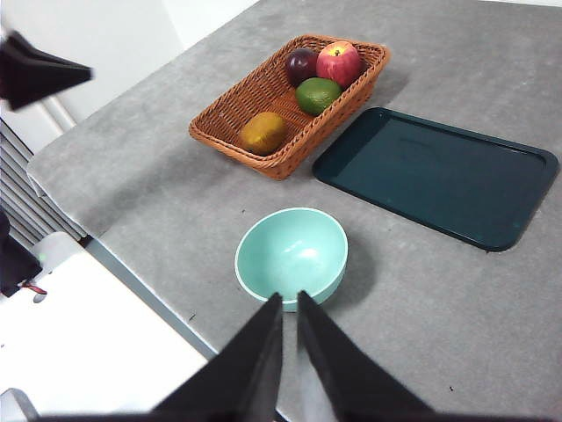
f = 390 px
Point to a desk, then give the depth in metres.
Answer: column 158, row 201, 0.59 meters
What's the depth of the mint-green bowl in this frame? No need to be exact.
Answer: The distance from the camera to the mint-green bowl is 0.45 meters.
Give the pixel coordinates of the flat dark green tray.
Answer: column 435, row 176
